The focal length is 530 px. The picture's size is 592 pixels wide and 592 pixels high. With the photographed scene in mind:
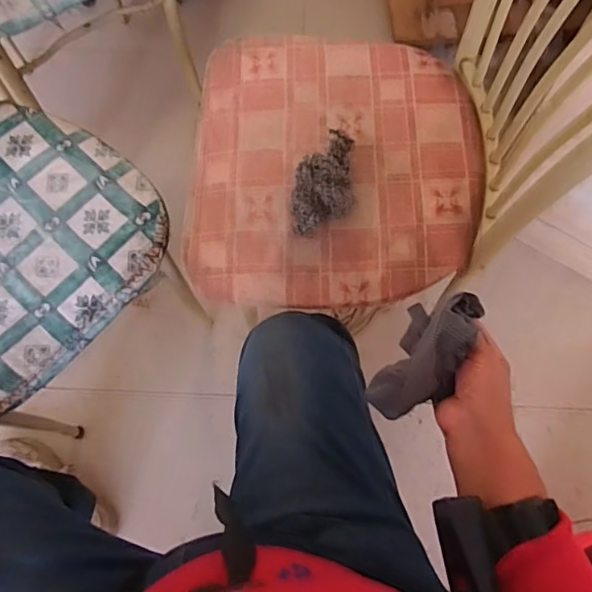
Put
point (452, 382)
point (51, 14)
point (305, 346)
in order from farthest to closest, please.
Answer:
point (51, 14)
point (305, 346)
point (452, 382)

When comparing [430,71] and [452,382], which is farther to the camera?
[430,71]

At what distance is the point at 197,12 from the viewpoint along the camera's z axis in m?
1.288

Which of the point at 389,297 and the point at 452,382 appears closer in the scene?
the point at 452,382

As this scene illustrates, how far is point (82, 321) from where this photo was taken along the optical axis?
0.618 metres

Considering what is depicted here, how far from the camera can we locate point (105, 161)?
0.676 metres

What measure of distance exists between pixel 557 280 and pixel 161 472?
0.856 m

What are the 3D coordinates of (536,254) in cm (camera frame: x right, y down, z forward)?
(48.8, -8.4, 107.2)

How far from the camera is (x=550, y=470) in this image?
3.177 ft

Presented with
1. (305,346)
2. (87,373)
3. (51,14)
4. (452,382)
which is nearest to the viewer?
(452,382)

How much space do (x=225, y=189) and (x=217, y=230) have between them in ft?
0.180

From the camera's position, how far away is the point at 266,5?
1324mm

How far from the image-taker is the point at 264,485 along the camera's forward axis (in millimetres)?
543

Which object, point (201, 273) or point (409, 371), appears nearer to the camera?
point (409, 371)

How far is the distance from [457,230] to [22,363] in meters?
0.526

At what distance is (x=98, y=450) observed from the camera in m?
0.985

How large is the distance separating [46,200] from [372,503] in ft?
1.709

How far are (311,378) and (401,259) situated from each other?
179 mm

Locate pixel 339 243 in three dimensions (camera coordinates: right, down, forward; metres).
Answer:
(0.051, -0.063, 0.628)

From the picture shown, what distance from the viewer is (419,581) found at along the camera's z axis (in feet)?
1.631

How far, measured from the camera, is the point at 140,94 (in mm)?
1258

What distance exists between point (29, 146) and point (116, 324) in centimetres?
45.3

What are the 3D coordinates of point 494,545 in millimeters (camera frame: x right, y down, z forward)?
(148, 187, 395)
